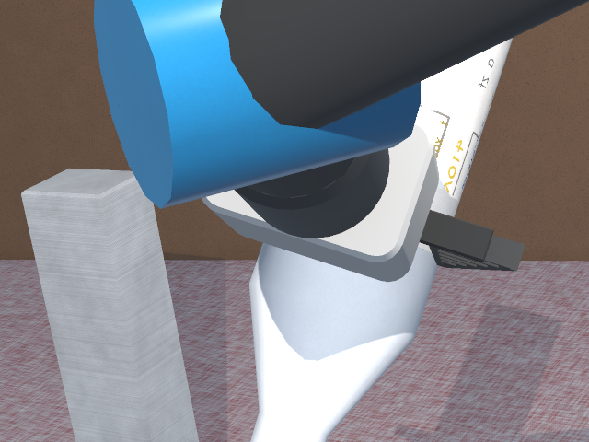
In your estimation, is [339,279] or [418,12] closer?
[418,12]

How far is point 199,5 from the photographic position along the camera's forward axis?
337mm

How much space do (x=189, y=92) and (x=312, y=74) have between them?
0.029 m

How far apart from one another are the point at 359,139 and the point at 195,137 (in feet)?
0.144

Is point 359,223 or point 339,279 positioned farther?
point 339,279

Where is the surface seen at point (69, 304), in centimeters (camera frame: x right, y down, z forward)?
(-32.1, 11.9, 215.6)

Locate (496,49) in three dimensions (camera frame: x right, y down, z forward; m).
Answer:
(0.087, -0.074, 0.651)

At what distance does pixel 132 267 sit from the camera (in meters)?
2.115

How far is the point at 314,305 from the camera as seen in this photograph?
62.5 cm

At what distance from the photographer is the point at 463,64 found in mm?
639

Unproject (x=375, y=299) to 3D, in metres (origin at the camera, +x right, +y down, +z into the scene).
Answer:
(0.034, 0.033, 0.627)

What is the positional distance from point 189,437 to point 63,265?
0.328 m

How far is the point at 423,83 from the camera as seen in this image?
63.3cm

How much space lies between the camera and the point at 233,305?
3551 mm

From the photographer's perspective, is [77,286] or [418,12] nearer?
[418,12]

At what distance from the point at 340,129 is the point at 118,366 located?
71.93 inches

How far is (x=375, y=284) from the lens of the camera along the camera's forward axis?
0.627 m

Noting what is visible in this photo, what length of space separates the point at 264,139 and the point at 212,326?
3118 mm

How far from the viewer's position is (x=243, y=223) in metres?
0.511

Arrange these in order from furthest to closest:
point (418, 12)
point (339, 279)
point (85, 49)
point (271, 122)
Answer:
point (85, 49)
point (339, 279)
point (271, 122)
point (418, 12)

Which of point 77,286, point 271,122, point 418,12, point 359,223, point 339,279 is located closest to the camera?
point 418,12

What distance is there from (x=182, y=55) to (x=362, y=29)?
0.048 meters

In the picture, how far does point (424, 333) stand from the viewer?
3.224 metres
